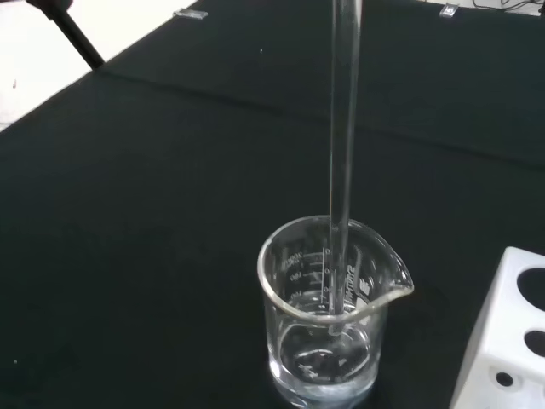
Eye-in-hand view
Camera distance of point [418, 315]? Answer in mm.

around 339 millimetres

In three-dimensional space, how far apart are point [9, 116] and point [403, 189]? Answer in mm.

around 1889 millimetres

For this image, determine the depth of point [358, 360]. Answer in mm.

around 261 millimetres

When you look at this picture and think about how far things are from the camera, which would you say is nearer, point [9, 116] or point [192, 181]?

point [192, 181]

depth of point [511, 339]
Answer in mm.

around 229 millimetres

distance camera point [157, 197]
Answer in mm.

around 438 millimetres

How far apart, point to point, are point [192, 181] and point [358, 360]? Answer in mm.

around 242 millimetres

